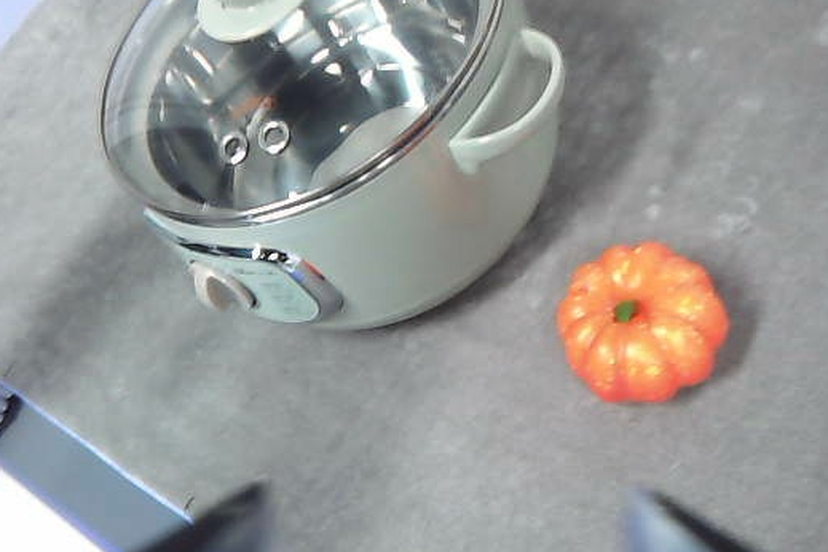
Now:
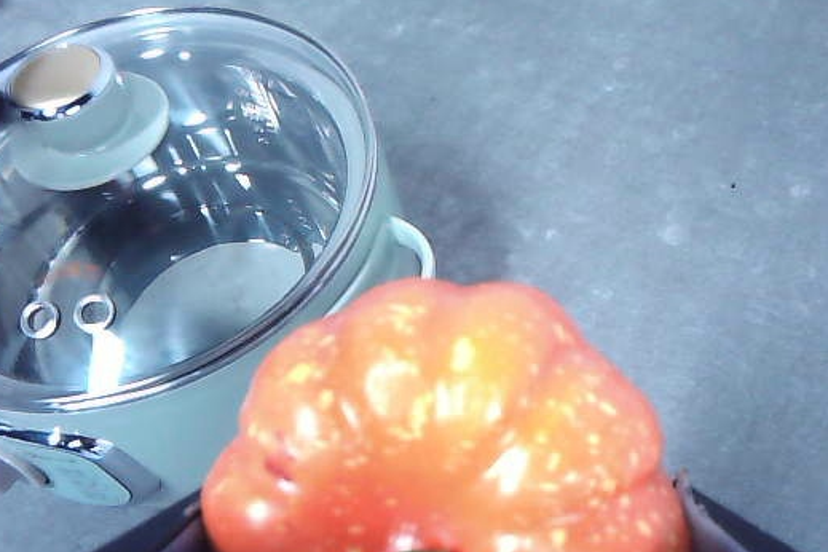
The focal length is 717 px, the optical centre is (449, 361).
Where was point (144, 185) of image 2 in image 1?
[312, 59]
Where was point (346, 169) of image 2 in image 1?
out of view
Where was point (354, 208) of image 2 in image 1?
[484, 25]
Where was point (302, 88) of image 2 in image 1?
out of view
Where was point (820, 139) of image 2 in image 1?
out of view
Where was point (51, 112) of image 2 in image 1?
out of view
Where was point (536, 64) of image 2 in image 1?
out of view
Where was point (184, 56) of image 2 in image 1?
out of view
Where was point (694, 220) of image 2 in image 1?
out of view
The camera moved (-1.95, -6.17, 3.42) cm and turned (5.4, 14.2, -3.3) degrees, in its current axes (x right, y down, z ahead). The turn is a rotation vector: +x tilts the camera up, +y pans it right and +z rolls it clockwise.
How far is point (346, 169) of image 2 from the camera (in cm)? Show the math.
Same point in image 1: out of view, so can't triangulate
Depth by eye: about 35.1 cm
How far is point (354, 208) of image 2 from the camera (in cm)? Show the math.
Same point in image 1: (484, 25)
Lens distortion: small
Corrected for the turn = (484, 25) rotated by (-5.4, -14.2, 3.3) degrees = (324, 97)
Parallax in y = 97 - 208 = -111 px
Pixels from centre = 97 - 361 = -264 px
Depth = (focal length * move down - pixels from centre * move ahead) / parallax = (717 * (-6.17) - (-264) * 3.42) / (-111) = (-4423.89 - (-902.88)) / (-111) = -3521.01 / (-111) = 31.7 cm
